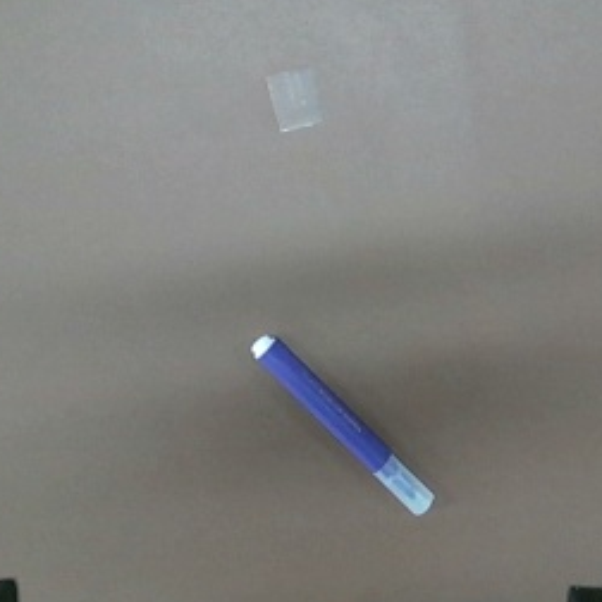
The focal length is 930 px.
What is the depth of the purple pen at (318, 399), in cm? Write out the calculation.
Physical size ≈ 13.6 cm
Edge pixels: (258, 339), (426, 508)
Size in pixels = sqrt((426 - 258)^2 + (508 - 339)^2) = 238 px
Depth = focal length * physical size / size in pixels = 930 * 13.6 / 238 = 53.1 cm
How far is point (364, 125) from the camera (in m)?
0.492
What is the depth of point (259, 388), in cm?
51.5
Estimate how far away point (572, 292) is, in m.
0.505
